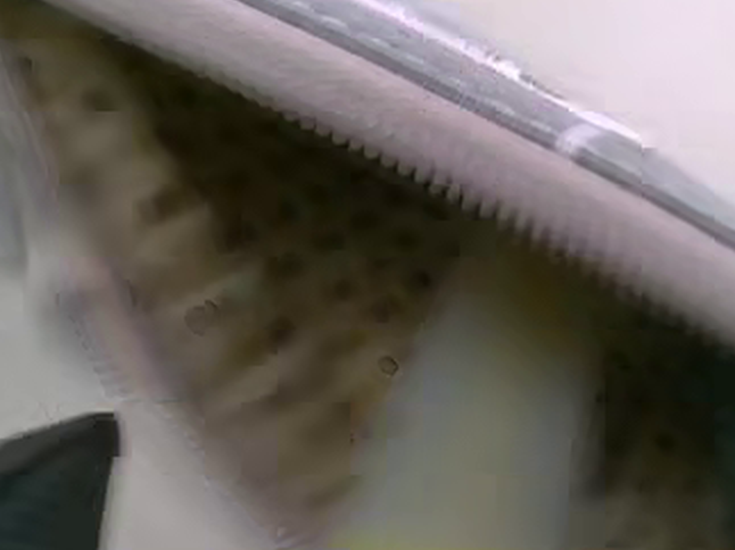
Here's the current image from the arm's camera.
How far is it from the surface at (620, 203) over to the surface at (369, 380)? -> roughly 4.8 centimetres
Distance to the surface at (303, 330) exceeds distance to the surface at (374, 64) by how much? -> roughly 3.5 centimetres
I want to know how far the surface at (369, 380) is from the camera. -> roughly 10.8 centimetres
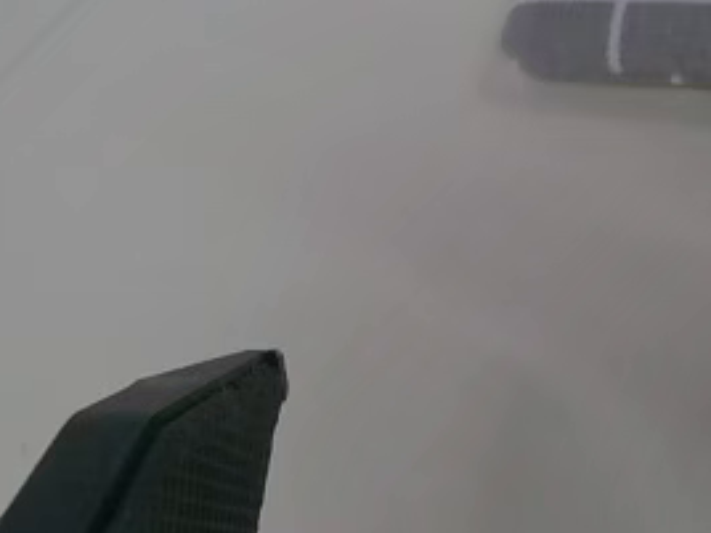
How far is it from the surface at (579, 123) over to the surface at (484, 35)? -> roughly 3.2 centimetres
Distance to the surface at (653, 128) exceeds distance to the surface at (59, 457) by how much? -> roughly 8.2 centimetres
I want to know how far the surface at (579, 123) is from the camera. -> roughly 16.6 centimetres
